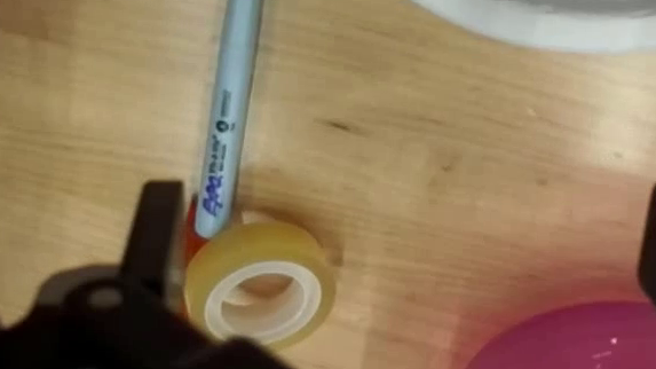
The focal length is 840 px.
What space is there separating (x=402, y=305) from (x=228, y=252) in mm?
65

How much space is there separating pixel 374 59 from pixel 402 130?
24 millimetres

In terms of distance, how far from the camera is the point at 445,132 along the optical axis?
24.0 centimetres

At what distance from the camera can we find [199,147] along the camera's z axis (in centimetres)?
24.7

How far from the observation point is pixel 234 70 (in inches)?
8.68

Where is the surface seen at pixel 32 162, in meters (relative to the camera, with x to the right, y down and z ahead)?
(-0.092, -0.007, 0.254)

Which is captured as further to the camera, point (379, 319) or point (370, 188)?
point (379, 319)

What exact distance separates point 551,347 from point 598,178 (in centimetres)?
5.3

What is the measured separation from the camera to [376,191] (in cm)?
25.4

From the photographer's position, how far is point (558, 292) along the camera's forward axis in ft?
0.89

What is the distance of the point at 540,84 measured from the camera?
0.23m

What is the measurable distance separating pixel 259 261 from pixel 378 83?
0.207 feet

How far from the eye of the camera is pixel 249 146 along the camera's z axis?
0.25m

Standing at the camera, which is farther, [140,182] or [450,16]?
[140,182]

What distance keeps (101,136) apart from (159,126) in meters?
0.02

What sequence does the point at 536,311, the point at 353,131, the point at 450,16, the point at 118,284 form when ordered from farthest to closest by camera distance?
1. the point at 536,311
2. the point at 353,131
3. the point at 450,16
4. the point at 118,284

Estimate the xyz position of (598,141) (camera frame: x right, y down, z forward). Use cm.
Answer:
(7.4, -1.2, 23.9)

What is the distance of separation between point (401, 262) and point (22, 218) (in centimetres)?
12.3

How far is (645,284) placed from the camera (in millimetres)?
167

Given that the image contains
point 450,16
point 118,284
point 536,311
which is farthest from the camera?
point 536,311

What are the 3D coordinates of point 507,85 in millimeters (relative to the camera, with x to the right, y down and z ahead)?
(48, -27, 229)

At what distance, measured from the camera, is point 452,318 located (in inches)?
11.12

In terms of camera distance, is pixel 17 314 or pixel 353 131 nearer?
pixel 353 131
